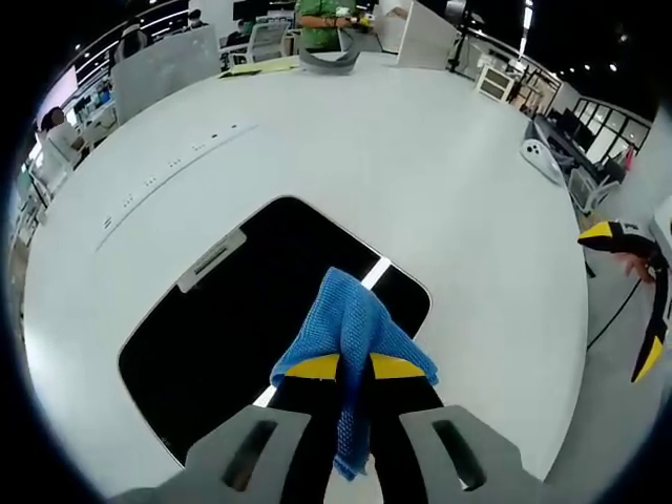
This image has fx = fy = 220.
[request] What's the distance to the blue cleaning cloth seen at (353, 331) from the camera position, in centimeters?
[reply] about 11.2 centimeters
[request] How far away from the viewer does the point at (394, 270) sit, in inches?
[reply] about 6.6 inches
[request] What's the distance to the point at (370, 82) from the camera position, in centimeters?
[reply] about 45.0 centimeters
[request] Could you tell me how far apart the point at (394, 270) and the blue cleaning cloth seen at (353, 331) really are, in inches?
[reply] about 2.8 inches
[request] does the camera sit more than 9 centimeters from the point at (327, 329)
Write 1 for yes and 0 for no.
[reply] 1
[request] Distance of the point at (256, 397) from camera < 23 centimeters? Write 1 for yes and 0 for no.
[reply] 1
